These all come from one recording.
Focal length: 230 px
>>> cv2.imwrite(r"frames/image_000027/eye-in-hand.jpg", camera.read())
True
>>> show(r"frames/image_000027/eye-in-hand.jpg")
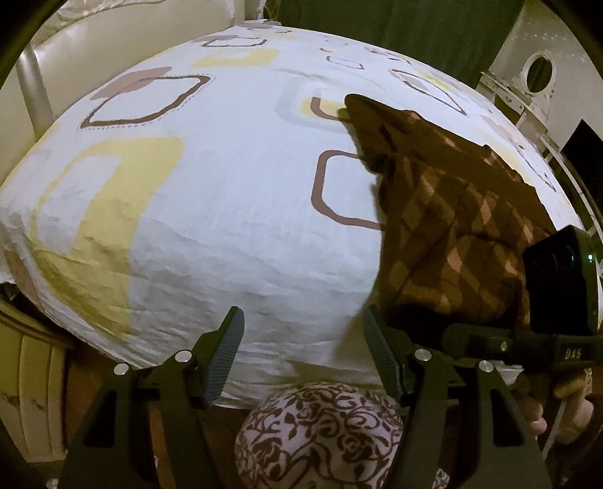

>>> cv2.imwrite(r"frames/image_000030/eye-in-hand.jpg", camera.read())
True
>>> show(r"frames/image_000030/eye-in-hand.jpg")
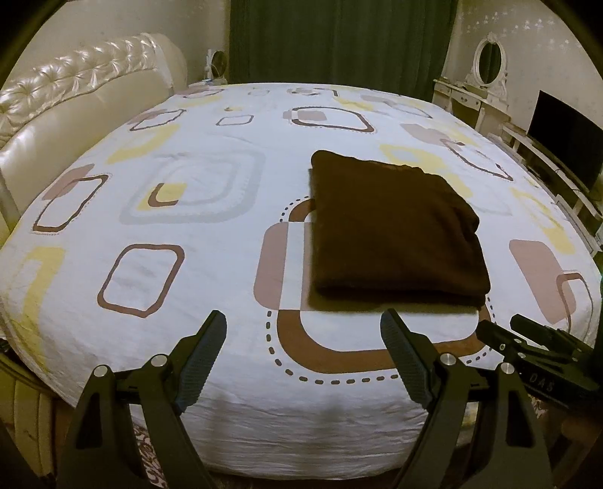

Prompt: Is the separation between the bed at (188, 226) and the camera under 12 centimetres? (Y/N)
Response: N.

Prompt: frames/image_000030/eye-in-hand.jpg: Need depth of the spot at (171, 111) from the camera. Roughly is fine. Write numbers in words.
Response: Seventy-five centimetres.

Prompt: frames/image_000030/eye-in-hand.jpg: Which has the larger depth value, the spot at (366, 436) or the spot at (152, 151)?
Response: The spot at (152, 151).

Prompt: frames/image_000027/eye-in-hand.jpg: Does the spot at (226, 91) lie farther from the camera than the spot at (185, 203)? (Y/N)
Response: Y.

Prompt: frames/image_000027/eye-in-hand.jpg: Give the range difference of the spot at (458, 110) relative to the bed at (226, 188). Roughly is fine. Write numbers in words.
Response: Twenty-eight centimetres.

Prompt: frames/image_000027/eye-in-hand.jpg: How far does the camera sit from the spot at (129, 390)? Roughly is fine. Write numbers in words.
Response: Five centimetres.

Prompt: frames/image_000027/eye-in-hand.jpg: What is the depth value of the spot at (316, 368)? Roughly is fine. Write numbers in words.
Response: Sixteen centimetres.

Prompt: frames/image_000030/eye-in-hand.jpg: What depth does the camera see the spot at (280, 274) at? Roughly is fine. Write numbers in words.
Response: Twenty-three centimetres.

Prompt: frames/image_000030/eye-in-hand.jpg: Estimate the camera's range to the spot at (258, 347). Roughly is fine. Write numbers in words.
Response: Eighteen centimetres.

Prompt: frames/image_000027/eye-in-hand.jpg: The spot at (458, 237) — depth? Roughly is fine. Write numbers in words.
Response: Seventeen centimetres.

